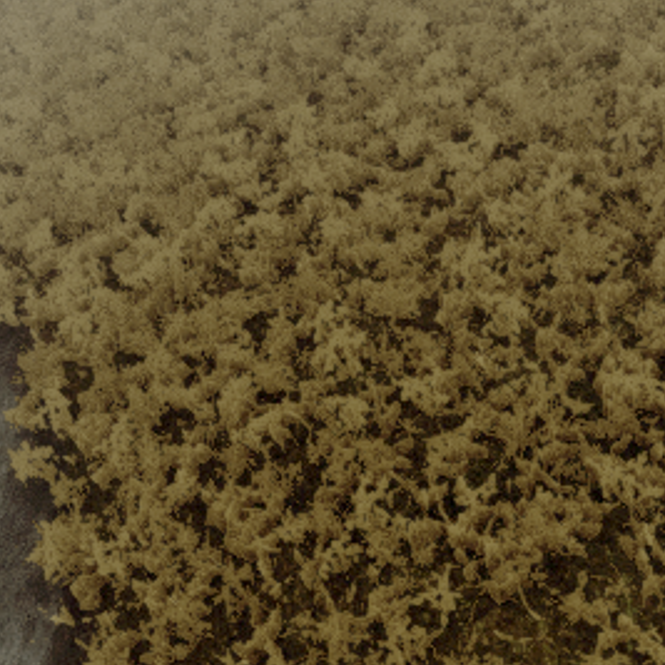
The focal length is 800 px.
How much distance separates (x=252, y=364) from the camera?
30.6 ft

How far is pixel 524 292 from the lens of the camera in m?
8.95

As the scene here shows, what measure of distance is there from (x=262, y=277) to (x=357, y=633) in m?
4.46

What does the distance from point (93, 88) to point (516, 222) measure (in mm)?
8226

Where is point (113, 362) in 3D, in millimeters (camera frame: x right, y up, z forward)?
(-2783, -331, 10004)

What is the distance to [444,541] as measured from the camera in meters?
7.90

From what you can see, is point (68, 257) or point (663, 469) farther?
point (68, 257)

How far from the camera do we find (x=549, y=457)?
26.3ft

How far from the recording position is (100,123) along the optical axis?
12.7 meters

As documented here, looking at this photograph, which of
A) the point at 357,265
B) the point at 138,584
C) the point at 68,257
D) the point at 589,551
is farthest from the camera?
the point at 68,257

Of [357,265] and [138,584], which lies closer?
[138,584]

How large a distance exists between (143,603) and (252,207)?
528 centimetres

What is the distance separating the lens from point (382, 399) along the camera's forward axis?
339 inches

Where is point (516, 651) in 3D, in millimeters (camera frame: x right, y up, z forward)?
(1462, -2532, 7342)

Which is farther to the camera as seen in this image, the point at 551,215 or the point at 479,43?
the point at 479,43

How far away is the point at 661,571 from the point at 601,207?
415 centimetres

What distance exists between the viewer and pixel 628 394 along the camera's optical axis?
7.96 meters

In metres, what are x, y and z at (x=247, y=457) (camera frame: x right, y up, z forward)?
(-0.95, -1.27, 8.87)

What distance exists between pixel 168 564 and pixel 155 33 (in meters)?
9.68

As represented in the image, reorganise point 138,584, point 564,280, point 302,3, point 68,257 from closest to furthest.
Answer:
point 138,584 < point 564,280 < point 68,257 < point 302,3

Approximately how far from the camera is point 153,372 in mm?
9370

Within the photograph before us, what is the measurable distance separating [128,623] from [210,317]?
3.23 m

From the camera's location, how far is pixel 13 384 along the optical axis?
10312mm
